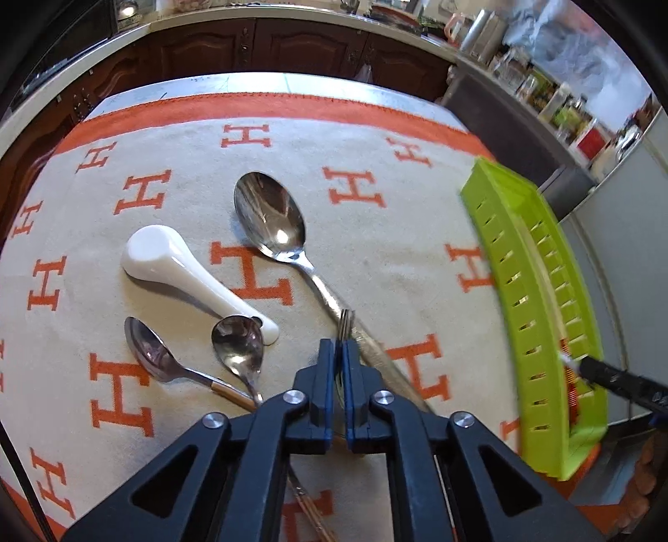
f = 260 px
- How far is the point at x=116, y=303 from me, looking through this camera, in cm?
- 11.5 cm
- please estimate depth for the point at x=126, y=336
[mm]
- 108 mm
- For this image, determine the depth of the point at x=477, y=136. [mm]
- 659 mm
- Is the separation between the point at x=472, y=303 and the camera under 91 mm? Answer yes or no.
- no
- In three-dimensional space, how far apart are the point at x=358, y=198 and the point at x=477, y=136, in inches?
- 30.9 in
